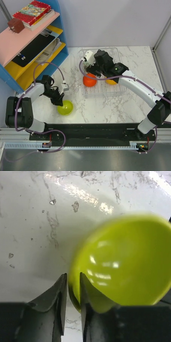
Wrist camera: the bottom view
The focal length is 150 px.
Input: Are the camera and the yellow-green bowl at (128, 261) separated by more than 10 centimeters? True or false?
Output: True.
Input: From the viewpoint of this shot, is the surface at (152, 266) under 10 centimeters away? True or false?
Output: False.
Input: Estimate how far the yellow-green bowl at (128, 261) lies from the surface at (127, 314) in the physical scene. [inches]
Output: It's about 6.5 inches.
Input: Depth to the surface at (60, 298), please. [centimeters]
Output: Approximately 8.9 centimeters.
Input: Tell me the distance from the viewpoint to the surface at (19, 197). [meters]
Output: The depth is 0.135 meters.
